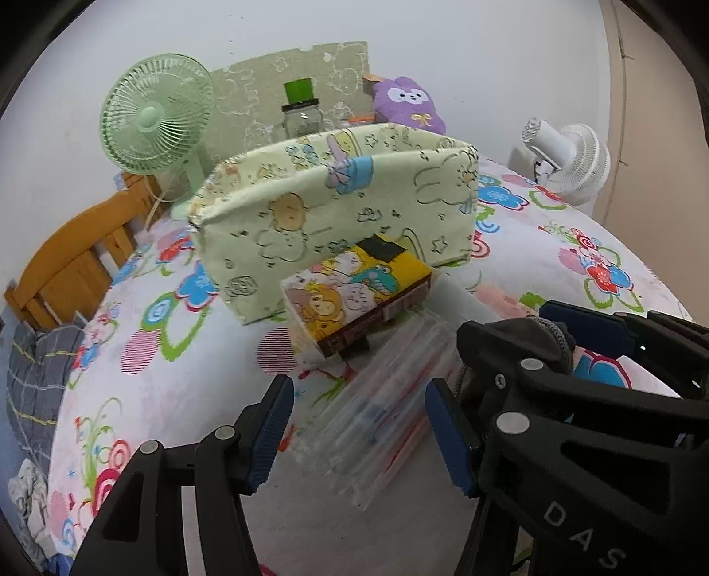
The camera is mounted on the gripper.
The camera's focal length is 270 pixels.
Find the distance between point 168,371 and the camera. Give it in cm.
about 18 cm
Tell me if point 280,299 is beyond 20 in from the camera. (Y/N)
N
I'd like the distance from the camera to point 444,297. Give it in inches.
about 6 in
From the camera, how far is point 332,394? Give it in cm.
about 15 cm
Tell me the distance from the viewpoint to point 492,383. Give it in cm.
about 9 cm
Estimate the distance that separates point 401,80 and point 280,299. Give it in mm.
about 617 mm
